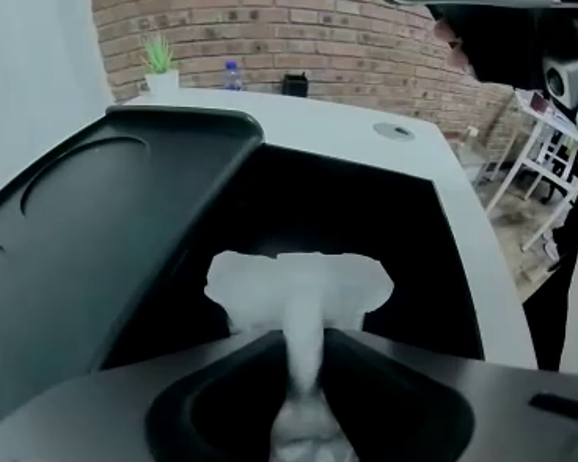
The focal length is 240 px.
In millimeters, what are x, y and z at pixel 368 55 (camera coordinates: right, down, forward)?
(399, -902, 1009)

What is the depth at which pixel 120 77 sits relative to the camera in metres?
0.82

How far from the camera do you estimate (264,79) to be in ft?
3.30

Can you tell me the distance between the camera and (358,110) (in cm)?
45.9

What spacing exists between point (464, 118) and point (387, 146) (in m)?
1.75

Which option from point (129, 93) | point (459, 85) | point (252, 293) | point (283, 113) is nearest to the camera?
point (252, 293)

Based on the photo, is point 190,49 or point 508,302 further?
point 190,49

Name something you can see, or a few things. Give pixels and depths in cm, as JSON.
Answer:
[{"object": "tissue", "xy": [296, 288], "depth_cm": 11.2}]

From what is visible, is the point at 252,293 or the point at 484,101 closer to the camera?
the point at 252,293

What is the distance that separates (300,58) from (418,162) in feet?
3.19

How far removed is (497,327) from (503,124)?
235.5cm

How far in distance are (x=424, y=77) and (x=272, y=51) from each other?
93.4cm

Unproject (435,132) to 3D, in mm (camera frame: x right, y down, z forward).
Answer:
(302, -202, 417)

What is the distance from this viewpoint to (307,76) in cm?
103.7

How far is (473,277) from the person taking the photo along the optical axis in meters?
0.19

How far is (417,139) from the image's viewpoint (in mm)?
382

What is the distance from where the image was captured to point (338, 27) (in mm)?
885

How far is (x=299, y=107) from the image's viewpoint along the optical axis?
440 millimetres
